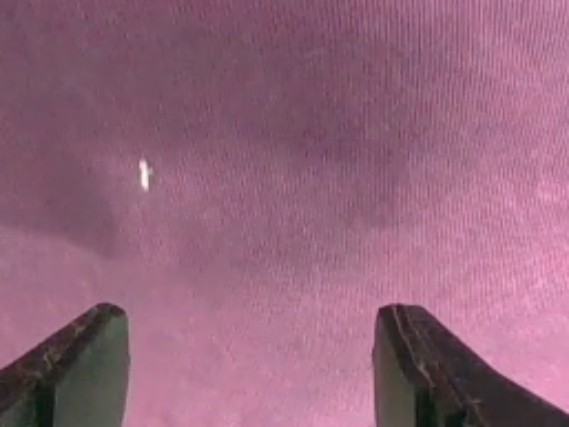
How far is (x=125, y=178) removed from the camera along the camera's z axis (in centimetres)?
14.3

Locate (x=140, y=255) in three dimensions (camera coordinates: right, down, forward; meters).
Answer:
(-0.026, 0.008, 0.160)

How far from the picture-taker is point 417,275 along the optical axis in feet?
0.575

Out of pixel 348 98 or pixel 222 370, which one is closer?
pixel 348 98

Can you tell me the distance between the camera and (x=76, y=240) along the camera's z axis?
0.155m

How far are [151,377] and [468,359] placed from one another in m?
0.103

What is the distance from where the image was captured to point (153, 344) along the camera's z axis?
18.5 centimetres

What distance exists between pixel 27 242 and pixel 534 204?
3.63 inches

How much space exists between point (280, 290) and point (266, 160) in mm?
39

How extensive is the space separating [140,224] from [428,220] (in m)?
0.052

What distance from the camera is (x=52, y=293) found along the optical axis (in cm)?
16.7

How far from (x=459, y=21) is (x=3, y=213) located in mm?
81

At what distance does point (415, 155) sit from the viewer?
14.6cm

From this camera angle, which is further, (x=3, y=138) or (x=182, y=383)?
(x=182, y=383)

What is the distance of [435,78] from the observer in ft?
0.434

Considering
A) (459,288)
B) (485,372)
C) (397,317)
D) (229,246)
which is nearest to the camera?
(485,372)

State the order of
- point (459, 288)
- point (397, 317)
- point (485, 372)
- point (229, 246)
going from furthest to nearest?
point (459, 288) > point (229, 246) > point (397, 317) > point (485, 372)

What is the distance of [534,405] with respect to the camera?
94 mm

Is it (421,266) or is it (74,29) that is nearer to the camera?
(74,29)

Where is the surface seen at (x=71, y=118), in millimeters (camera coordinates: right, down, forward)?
(-32, -14, 131)

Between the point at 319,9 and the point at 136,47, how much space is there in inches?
1.03

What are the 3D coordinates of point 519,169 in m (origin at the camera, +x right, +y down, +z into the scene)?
(0.041, -0.008, 0.152)

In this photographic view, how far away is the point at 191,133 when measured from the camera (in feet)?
0.448
